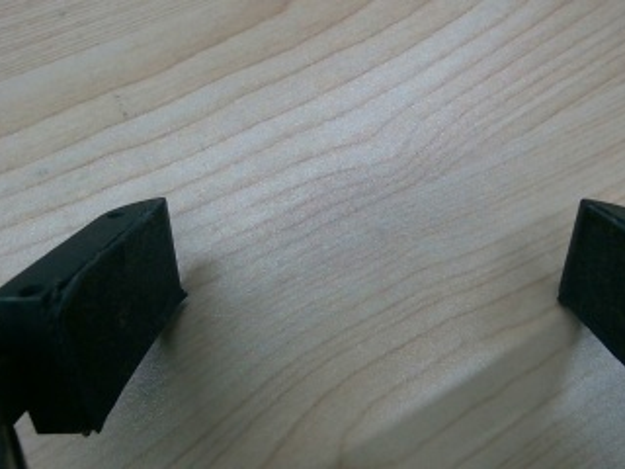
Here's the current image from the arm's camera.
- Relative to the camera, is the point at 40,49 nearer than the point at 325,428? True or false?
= False
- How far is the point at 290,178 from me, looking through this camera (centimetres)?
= 13.4
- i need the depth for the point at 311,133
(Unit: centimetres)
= 13.8
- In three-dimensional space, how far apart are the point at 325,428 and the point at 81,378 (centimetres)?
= 6.9
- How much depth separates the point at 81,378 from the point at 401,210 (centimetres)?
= 6.1
